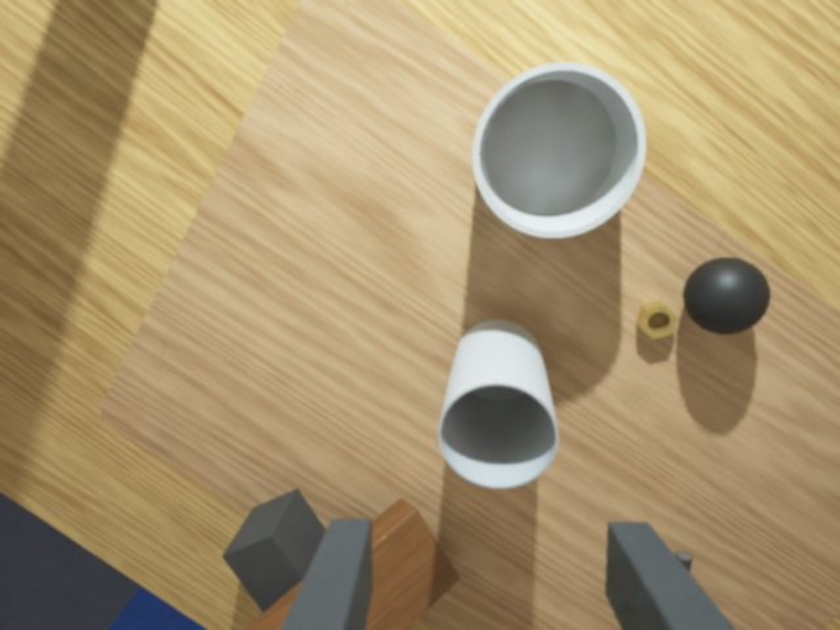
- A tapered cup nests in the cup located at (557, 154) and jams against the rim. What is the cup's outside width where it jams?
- 0.073 meters.
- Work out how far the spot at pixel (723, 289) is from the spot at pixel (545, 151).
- 0.119 meters.
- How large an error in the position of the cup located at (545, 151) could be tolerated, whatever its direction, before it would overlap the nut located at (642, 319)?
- 0.070 meters.
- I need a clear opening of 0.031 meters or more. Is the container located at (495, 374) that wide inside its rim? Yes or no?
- Yes.
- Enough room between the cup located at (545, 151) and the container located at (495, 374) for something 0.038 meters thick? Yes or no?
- Yes.
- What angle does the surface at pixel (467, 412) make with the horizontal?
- 89 degrees.
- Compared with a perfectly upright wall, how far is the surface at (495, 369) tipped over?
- 0 degrees.
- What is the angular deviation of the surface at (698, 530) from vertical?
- 90 degrees.
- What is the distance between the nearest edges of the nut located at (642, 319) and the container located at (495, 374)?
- 0.059 meters.
